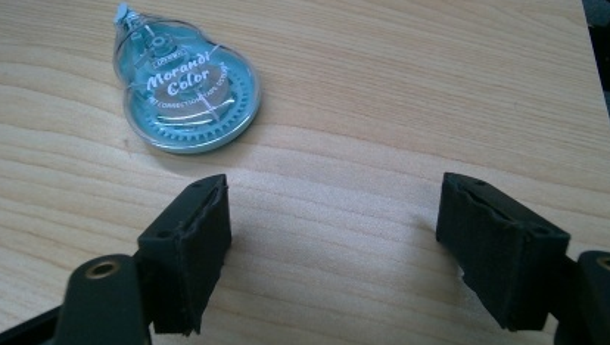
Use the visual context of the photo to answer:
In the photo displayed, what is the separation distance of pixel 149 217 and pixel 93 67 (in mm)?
87

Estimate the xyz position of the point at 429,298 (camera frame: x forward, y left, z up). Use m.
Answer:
(0.100, -0.039, -0.040)

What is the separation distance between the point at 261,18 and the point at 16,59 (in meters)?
0.12

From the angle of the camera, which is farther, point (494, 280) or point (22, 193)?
point (22, 193)

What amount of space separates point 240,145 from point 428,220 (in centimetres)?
7.6

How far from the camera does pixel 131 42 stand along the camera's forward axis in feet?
0.46

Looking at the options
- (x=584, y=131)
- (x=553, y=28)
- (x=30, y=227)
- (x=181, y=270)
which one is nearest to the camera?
(x=181, y=270)

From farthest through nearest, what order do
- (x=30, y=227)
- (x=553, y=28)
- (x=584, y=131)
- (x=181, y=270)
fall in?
(x=553, y=28) → (x=584, y=131) → (x=30, y=227) → (x=181, y=270)

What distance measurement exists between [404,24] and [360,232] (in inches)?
4.55

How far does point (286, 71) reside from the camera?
14.8 centimetres

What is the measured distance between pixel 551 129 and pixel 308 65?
0.11 metres

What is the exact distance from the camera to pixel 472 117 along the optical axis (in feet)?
0.44

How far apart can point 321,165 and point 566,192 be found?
0.09 metres

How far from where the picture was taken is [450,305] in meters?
0.10

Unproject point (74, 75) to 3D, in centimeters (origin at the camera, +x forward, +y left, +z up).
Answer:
(14.6, 10.6, 4.4)

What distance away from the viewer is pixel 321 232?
111 millimetres

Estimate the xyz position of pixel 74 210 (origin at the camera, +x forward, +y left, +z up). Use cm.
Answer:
(11.4, 8.3, -1.3)

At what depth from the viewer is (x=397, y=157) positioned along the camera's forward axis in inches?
4.94

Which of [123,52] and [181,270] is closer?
[181,270]

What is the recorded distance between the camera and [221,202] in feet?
0.27

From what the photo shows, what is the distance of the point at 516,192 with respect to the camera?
11.9 cm

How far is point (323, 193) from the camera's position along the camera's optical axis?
0.12m

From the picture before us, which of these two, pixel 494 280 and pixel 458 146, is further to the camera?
pixel 458 146
